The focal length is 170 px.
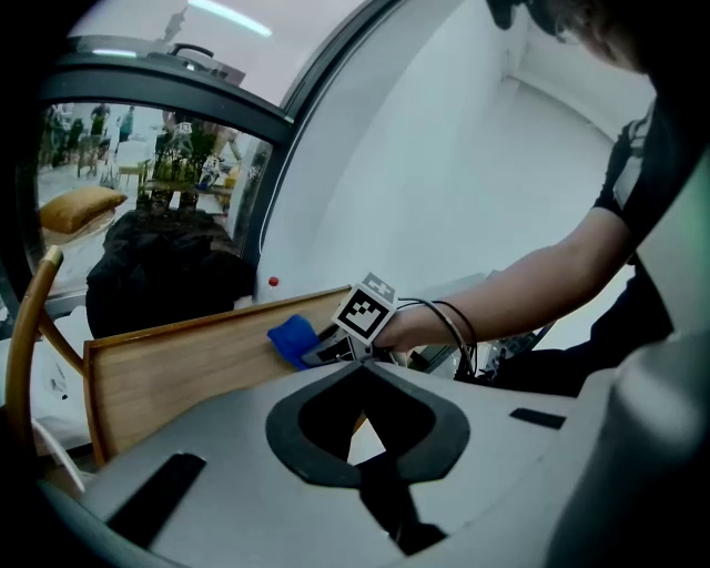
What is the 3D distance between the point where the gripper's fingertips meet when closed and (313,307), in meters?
0.331

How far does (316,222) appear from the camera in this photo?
1.389 ft

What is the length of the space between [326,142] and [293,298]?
1.391 feet

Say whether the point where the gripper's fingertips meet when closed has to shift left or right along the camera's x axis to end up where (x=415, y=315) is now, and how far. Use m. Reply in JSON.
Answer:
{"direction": "right", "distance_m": 0.070}

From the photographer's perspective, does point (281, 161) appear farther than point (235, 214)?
No

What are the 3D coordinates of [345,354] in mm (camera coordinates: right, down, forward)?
(-18, 115, 250)

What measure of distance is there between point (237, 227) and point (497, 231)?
151.2cm

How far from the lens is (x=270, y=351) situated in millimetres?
270

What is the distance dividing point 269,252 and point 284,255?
0.094m

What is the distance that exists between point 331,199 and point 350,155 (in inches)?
4.56

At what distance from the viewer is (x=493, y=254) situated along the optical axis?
958 mm

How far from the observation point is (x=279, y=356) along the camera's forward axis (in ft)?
0.891

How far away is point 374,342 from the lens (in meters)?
0.229

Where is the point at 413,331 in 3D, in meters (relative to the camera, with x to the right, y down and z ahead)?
(0.076, 0.067, 0.213)

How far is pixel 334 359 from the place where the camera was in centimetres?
26.1

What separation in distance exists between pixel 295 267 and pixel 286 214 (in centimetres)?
17.2

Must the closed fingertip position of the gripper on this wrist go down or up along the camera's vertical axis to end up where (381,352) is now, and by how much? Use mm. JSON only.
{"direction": "down", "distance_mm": 54}

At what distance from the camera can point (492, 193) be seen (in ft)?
2.869

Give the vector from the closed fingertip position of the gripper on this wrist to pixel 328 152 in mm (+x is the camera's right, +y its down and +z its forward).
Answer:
(-82, -393, 262)

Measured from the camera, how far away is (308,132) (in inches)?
15.49

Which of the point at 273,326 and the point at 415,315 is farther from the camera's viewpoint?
the point at 273,326

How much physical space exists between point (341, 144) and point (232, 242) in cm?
66.0

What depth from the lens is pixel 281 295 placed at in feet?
1.790

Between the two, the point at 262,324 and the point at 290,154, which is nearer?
the point at 262,324

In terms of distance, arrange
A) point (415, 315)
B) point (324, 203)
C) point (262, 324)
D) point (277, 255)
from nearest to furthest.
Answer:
1. point (415, 315)
2. point (262, 324)
3. point (324, 203)
4. point (277, 255)

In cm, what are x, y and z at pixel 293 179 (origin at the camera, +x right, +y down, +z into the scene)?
(-19.5, -31.5, 44.7)

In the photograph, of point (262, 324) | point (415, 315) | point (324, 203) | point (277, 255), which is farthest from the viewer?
point (277, 255)
